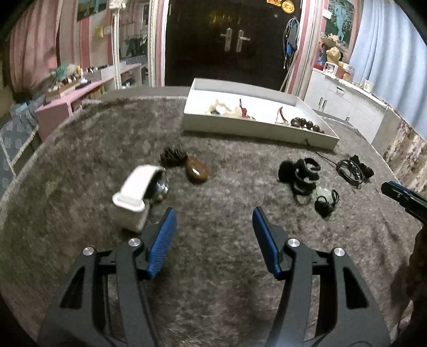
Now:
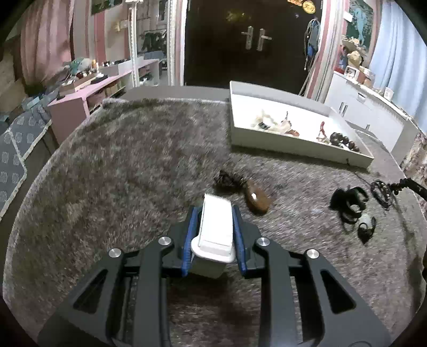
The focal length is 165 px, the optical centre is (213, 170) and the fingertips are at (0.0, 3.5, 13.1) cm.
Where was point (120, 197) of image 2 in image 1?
[86, 173]
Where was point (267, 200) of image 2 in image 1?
[205, 171]
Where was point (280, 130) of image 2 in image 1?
[229, 115]
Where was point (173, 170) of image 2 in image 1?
[129, 151]
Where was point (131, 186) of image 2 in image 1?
[96, 165]
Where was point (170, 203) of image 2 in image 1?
[122, 175]
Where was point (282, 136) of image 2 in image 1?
[228, 118]
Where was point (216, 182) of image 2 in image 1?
[160, 157]
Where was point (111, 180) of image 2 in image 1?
[81, 162]
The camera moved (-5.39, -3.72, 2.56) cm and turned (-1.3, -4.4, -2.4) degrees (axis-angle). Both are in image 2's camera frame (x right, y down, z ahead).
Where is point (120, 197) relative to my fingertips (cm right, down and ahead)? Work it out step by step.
Match in image 1: (86, 173)
Lens distortion: too large to triangulate
Depth by eye ≈ 16.3 cm
Right of the camera ≈ -10.5 cm
Down from the camera ≈ 3.1 cm
Offset = (right, down, depth) - fingertips = (-10.5, 3.1, 16.3) - (0.0, 3.5, 13.1) = (-10.5, -0.4, 3.2) cm
Between the fingers? no
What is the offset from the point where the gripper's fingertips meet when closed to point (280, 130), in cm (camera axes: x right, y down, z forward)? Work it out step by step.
Match in image 1: (229, 115)
Lens distortion: too large to triangulate
Depth by eye ≈ 25.3 cm
Right of the camera ≈ 11.1 cm
Down from the camera ≈ -6.5 cm
Offset = (right, down, depth) - fingertips = (11.1, -6.5, 25.3) - (0.0, 3.5, 13.1) = (11.1, -10.0, 12.2) cm
Between the fingers? no
